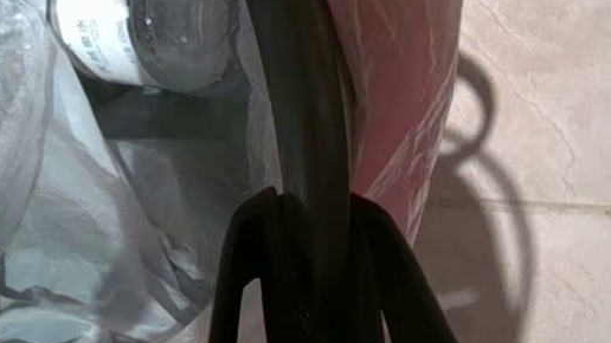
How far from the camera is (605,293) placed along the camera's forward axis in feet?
1.71

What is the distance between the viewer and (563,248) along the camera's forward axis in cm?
51.0

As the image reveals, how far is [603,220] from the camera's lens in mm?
504

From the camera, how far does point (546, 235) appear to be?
1.665ft

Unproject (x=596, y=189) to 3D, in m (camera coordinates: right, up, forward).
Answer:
(0.183, -0.013, 0.497)

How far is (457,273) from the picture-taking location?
20.28 inches

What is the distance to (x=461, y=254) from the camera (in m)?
0.51

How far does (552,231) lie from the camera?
506mm

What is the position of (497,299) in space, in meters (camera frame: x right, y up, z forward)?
(0.130, -0.088, 0.521)

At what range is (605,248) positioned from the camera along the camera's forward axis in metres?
0.51

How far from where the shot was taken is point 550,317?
52.5cm
